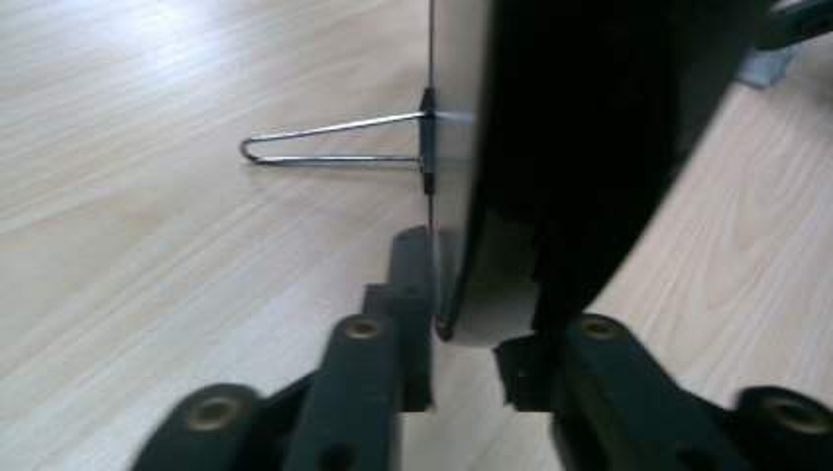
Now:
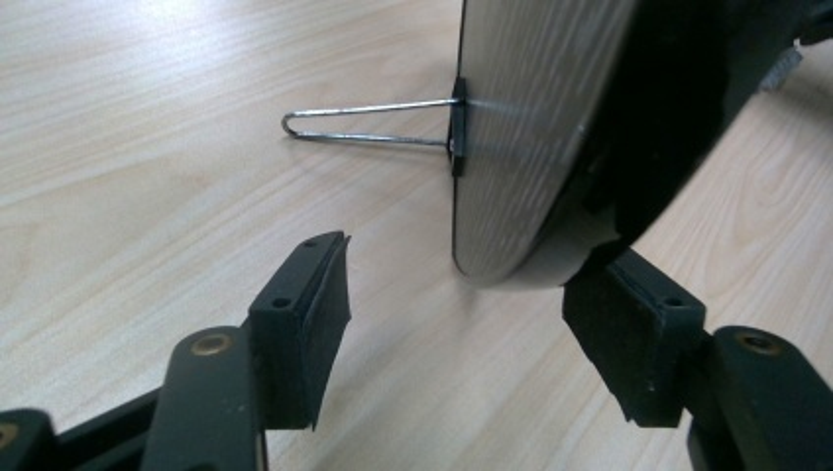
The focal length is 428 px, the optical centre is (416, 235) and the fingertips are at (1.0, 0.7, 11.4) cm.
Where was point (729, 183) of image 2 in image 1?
[728, 180]
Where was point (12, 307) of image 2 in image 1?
out of view
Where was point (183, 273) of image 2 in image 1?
[134, 322]
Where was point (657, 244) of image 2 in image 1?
[651, 253]
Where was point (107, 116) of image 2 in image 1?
[54, 153]
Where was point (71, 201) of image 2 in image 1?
[10, 250]
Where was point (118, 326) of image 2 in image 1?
[59, 390]
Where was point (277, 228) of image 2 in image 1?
[238, 265]
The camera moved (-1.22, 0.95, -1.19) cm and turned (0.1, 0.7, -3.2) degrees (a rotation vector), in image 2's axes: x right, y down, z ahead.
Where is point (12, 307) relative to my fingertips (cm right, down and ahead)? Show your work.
Match in image 1: out of view, so can't triangulate
Depth by eye ≈ 12.4 cm
Right of the camera = (x - centre x) · depth / focal length = (12 - 416) · 12.4 / 428 = -11.7 cm
Down from the camera = (y - centre y) · depth / focal length = (307 - 235) · 12.4 / 428 = 2.1 cm
From the fingertips = (right, down, depth) - fingertips = (-11.7, 2.1, 12.4) - (1.0, 0.7, 11.4) = (-12.7, 1.4, 1.0) cm
Between the fingers? no
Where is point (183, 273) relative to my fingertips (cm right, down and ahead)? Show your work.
Match in image 1: (134, 322)
Lens distortion: small
Corrected for the turn = (134, 322) rotated by (-0.1, -0.7, 3.2) degrees = (122, 307)
Disparity in x = 122 - 183 = -61 px
Pixels from centre = 122 - 416 = -294 px
Depth = (focal length · move right - pixels from centre · move ahead) / disparity = (428 · (-1.22) - (-294) · (-1.19)) / (-61) = (-522.16 - 349.86) / (-61) = -872.02 / (-61) = 14.3 cm
Right of the camera = (x - centre x) · depth / focal length = (183 - 416) · 14.3 / 428 = -7.8 cm
Down from the camera = (y - centre y) · depth / focal length = (273 - 235) · 14.3 / 428 = 1.3 cm
From the fingertips = (right, down, depth) - fingertips = (-7.8, 1.3, 14.3) - (1.0, 0.7, 11.4) = (-8.8, 0.6, 2.9) cm
Between the fingers? no
